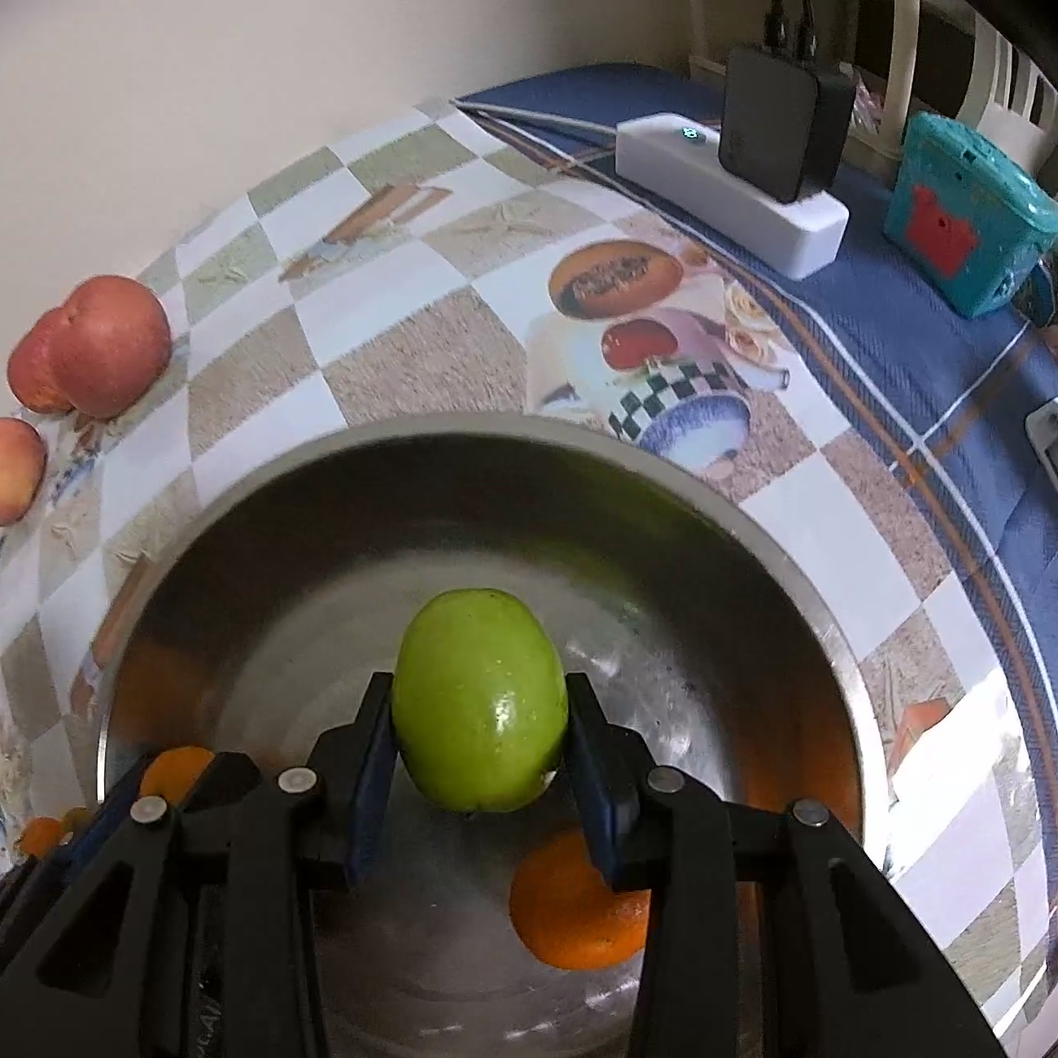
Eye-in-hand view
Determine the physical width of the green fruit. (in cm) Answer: 3.7 centimeters
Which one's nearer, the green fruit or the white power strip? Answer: The green fruit
